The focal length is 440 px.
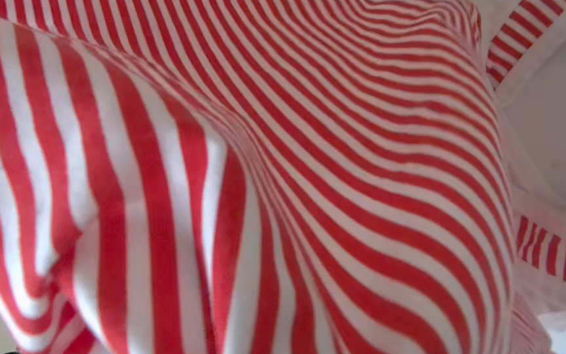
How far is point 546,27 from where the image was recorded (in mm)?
293

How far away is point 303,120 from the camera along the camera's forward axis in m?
0.174

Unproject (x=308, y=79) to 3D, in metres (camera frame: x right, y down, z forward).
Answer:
(0.011, -0.041, 0.189)

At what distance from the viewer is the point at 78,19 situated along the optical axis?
0.540 ft

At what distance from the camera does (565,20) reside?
287 mm

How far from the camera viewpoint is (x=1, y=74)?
0.343ft

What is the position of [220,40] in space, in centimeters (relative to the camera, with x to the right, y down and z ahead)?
(-2.8, -5.8, 18.9)

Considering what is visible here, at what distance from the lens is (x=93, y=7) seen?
16.9 cm

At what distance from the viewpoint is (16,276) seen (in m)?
0.097

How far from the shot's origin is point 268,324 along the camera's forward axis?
0.301ft

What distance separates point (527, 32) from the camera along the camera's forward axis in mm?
300
